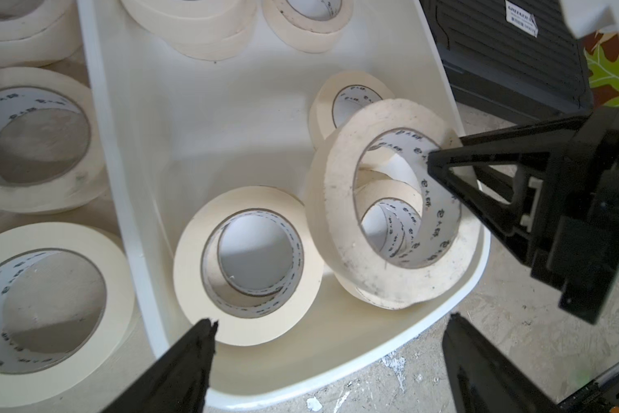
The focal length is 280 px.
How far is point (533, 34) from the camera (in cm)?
43.9
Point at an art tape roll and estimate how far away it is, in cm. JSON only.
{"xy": [24, 95], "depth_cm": 23.2}
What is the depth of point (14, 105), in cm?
23.6
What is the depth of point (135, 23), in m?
0.274
